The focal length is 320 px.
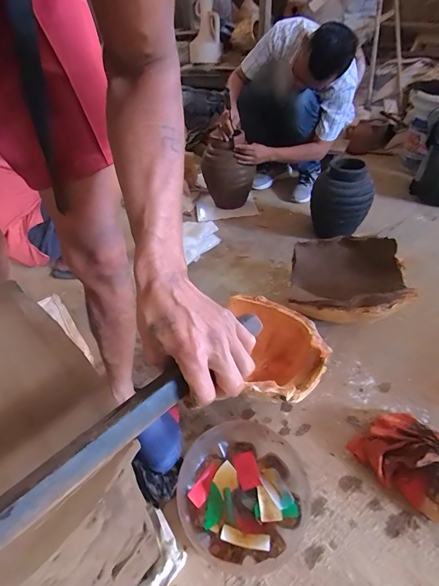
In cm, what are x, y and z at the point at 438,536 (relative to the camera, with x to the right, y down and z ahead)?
(41.4, 46.0, 60.8)

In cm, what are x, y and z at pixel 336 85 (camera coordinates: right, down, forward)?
(45.6, -80.5, 124.9)

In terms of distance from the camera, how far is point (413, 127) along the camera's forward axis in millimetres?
1728

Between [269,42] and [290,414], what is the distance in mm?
1378

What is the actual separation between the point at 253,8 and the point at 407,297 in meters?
2.253

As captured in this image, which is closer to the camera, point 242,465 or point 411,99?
point 242,465

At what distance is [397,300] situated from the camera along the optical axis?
86.0 cm

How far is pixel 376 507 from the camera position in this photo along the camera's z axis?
653mm

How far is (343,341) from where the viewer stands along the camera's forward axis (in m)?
1.034

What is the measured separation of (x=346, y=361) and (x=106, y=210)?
0.757 metres

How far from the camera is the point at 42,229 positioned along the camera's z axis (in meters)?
1.116

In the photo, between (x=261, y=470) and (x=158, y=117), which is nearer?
(x=158, y=117)

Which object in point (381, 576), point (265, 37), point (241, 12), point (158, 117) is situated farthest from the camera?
point (241, 12)

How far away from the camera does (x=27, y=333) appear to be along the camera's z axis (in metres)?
0.451

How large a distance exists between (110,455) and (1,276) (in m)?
0.460

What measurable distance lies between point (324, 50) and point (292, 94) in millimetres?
269

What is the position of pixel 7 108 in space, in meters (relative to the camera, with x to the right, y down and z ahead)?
(-0.264, -0.229, 0.399)

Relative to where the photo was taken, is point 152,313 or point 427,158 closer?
point 152,313

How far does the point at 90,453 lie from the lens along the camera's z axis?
26.2cm

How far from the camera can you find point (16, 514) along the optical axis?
0.760ft

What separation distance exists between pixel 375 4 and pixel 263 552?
2.444m

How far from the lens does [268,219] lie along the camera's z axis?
162.7 cm

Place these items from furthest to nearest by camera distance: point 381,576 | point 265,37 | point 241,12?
point 241,12, point 265,37, point 381,576
